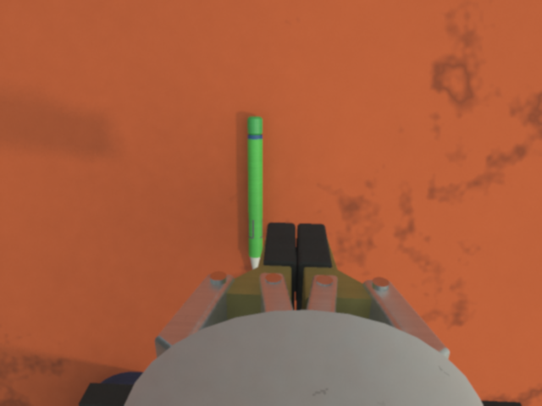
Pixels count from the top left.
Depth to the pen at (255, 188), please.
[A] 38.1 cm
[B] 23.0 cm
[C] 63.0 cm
B
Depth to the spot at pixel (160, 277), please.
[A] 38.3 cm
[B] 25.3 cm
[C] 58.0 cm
B
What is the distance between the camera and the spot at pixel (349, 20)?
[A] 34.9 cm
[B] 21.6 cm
B
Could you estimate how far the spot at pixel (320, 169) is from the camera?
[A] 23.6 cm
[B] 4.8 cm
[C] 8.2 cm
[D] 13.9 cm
A
